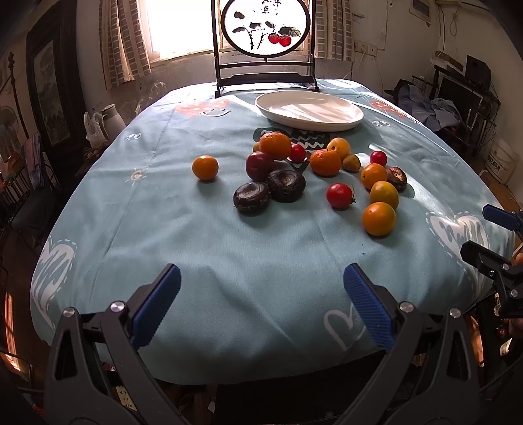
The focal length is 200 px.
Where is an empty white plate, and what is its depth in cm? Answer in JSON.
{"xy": [309, 110], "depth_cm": 45.4}
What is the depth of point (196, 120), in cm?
42.9
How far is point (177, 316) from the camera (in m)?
0.137
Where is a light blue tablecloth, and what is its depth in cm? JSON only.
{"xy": [229, 255], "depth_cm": 18.3}
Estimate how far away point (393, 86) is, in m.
1.108
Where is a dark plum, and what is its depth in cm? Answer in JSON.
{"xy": [260, 166], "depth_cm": 25.1}
